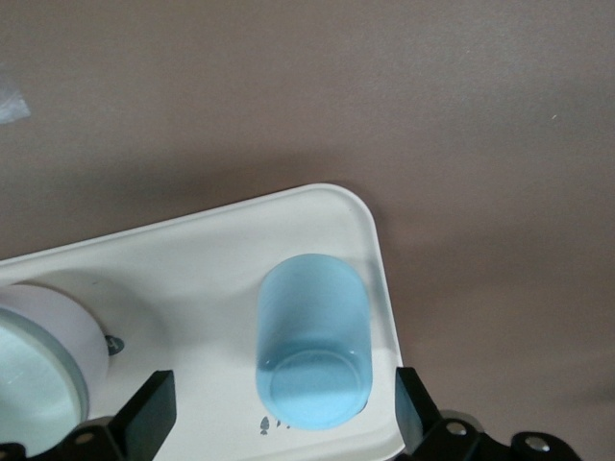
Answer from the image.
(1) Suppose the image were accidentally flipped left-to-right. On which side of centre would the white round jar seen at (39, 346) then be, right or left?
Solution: right
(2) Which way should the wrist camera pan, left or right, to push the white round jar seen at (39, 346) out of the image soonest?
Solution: right
